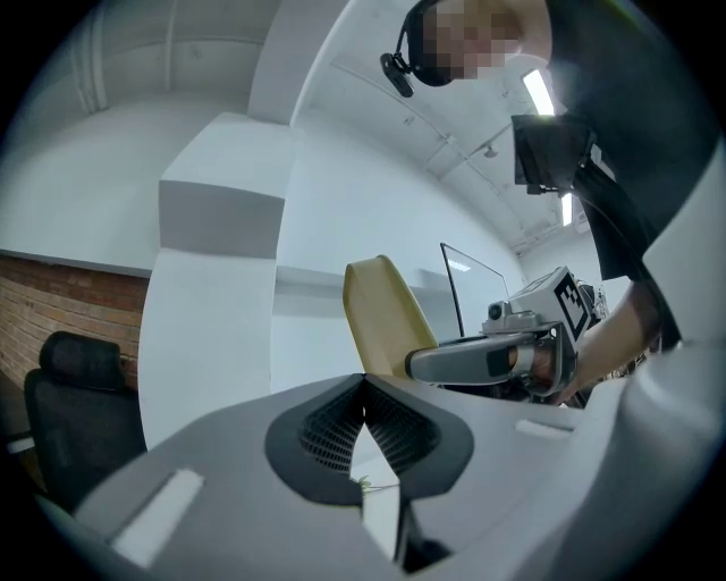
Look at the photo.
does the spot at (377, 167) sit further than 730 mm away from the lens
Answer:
Yep.
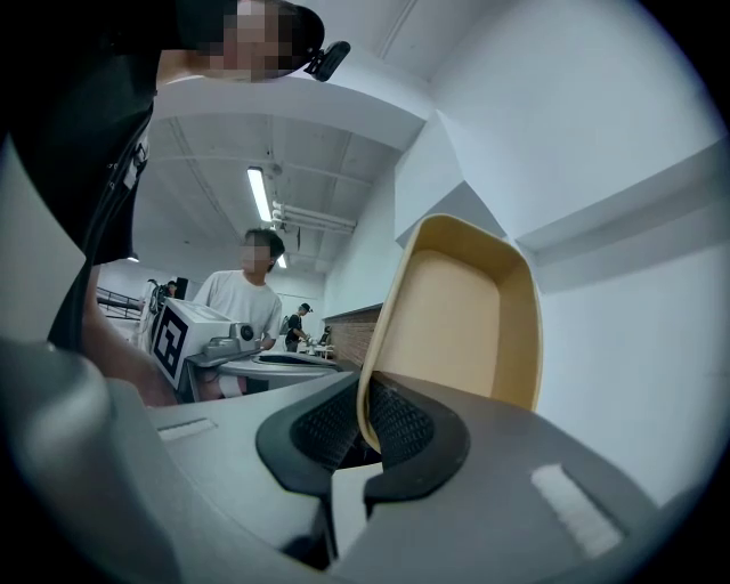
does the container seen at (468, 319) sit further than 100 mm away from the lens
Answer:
Yep.
